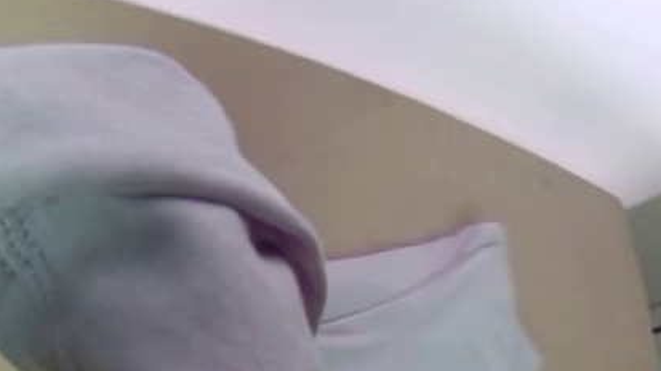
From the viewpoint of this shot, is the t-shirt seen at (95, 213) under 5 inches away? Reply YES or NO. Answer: YES
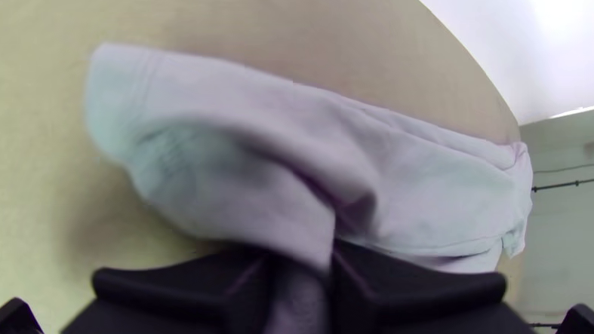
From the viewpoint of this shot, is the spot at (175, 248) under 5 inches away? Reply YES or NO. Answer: YES
